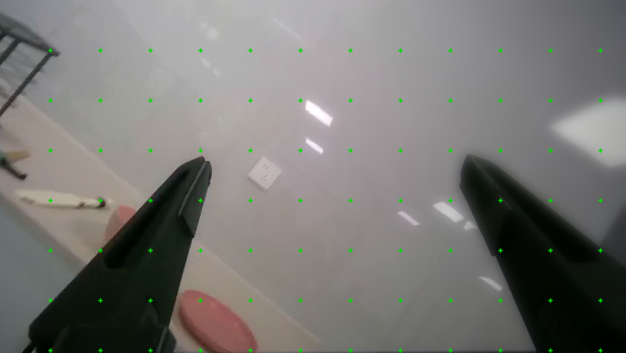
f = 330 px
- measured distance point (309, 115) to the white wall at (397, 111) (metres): 0.32
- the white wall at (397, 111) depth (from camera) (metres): 1.20
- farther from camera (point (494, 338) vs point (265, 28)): point (265, 28)
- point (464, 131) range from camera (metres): 1.18
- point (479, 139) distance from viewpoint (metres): 1.18
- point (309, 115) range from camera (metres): 1.20
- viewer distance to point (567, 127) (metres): 1.18
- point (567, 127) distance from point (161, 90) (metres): 1.48
